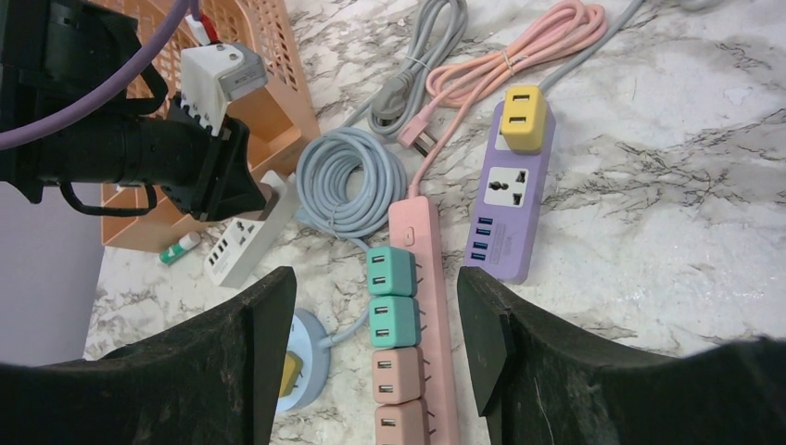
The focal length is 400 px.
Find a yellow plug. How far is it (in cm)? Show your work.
Location: (522, 127)
Edge pixels: (519, 152), (527, 86)
Size in the image = √((527 - 519)² + (152 - 86)²) = 66 px
True size ≈ 5.1 cm
Depth = focal length · true size / size in the image = 400 · 5.1 / 66 = 30.9 cm
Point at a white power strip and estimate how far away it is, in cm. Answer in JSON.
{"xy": [249, 235], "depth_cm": 48.6}
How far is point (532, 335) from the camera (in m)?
0.082
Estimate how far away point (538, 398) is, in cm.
7.1
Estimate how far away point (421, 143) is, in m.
0.412
